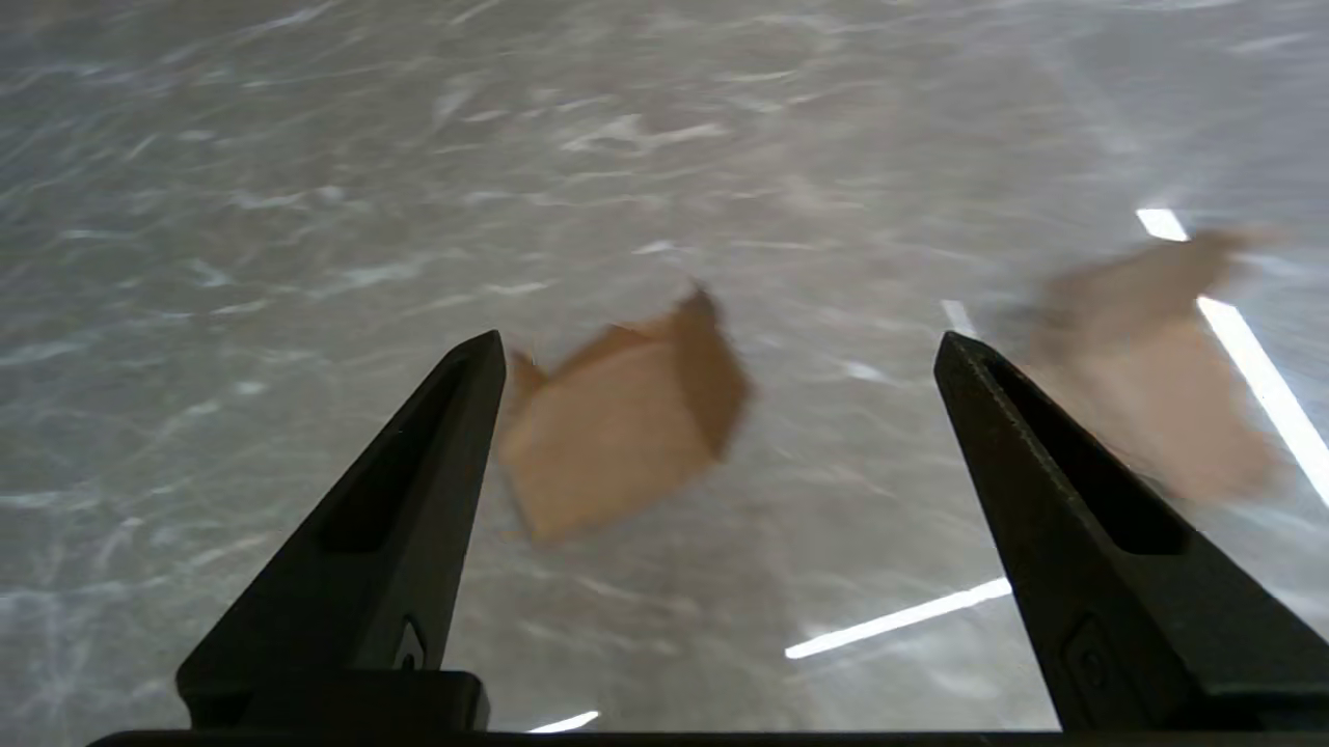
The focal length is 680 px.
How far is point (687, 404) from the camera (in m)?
0.290
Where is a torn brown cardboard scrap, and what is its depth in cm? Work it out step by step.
Position in the image: (620, 426)
Opposite edges: (501, 460), (743, 373)
Apparent size = √((743 - 501)² + (460 - 373)²) = 257 px
Real size ≈ 10.9 cm
Depth = focal length · real size / apparent size = 680 · 10.9 / 257 = 28.8 cm
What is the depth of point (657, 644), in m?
0.252
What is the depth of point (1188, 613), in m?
0.069
